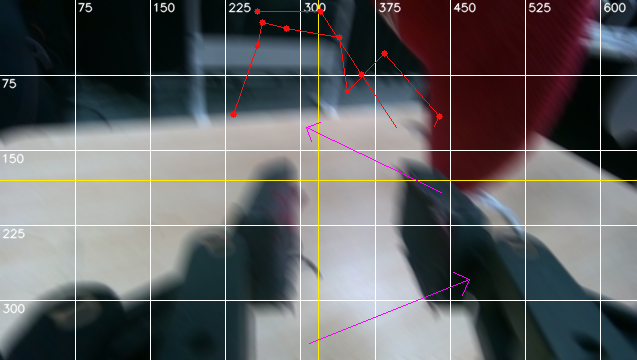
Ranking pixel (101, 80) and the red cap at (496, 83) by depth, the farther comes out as pixel (101, 80).
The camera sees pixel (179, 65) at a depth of 192.2 centimetres.
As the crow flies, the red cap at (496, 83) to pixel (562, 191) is 46.5 centimetres.
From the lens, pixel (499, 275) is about 6.2 centimetres away.
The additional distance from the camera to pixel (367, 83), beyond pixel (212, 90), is 52.8 centimetres.
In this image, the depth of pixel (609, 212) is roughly 43.4 centimetres.
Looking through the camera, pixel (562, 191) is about 46.1 centimetres away.
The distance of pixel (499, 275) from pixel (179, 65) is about 216.5 centimetres.
